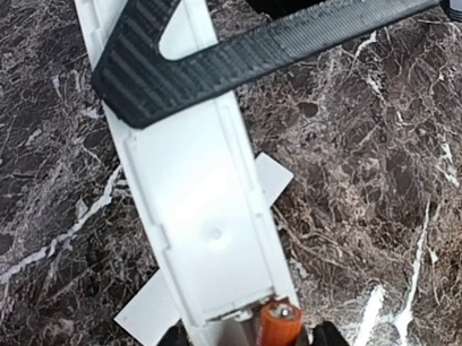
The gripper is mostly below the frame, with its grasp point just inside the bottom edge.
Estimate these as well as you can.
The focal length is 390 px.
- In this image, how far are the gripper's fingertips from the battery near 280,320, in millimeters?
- 16 mm
